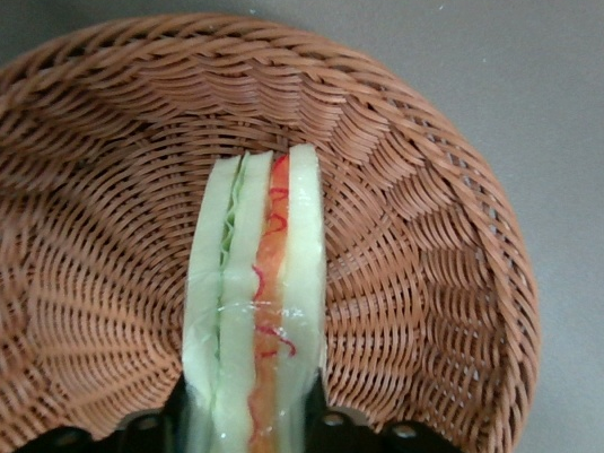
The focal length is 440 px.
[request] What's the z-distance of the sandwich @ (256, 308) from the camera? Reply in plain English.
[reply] About 141 millimeters.
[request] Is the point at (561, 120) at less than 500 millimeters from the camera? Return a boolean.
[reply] True
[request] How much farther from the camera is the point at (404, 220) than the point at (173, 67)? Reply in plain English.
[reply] The gap is 45 millimeters.
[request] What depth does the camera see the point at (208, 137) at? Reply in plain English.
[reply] 212 millimeters from the camera.
